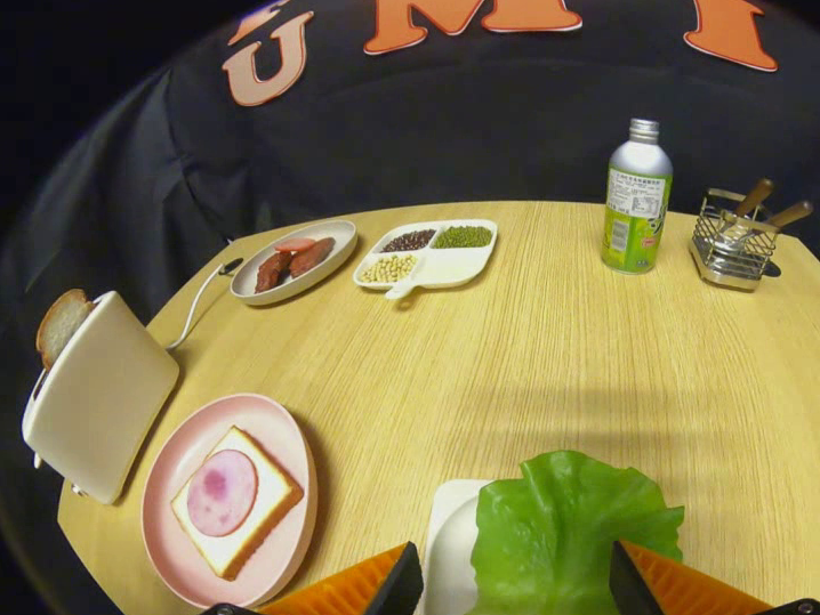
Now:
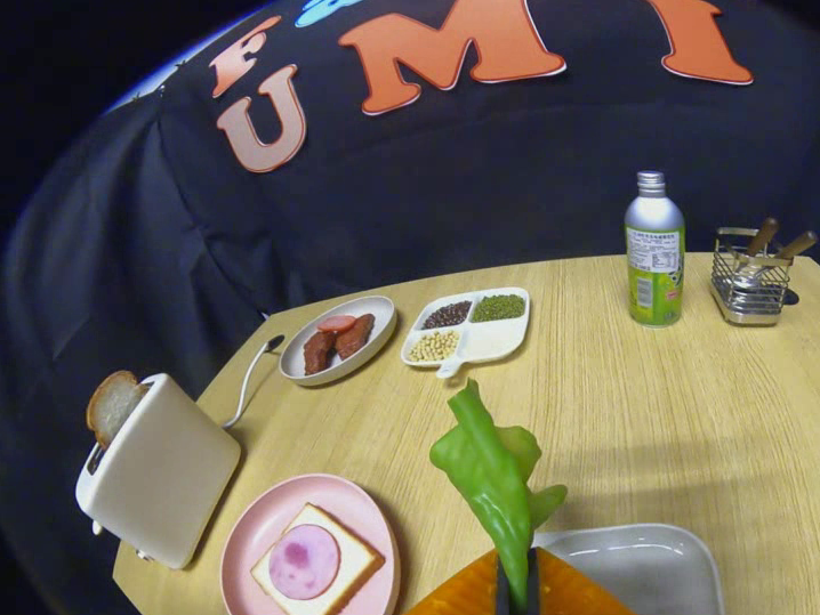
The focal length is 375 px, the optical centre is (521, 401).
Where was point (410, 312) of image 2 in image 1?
[372, 236]
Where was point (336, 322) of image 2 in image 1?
[295, 244]
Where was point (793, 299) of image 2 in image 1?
[774, 271]
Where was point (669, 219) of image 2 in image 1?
[657, 166]
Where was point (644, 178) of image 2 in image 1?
[638, 124]
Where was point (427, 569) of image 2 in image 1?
[347, 507]
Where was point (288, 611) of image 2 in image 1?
[202, 549]
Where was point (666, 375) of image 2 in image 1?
[630, 322]
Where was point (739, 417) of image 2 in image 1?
[704, 373]
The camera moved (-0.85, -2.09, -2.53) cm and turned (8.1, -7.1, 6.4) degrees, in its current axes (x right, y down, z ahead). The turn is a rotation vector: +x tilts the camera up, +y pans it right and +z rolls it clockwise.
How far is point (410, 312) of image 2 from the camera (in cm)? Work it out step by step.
Match in image 1: (372, 236)
Lens distortion: too large to triangulate
Depth ≈ 56.0 cm
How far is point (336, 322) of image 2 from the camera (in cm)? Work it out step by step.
Match in image 1: (295, 244)
Lens distortion: too large to triangulate
Depth ≈ 52.3 cm
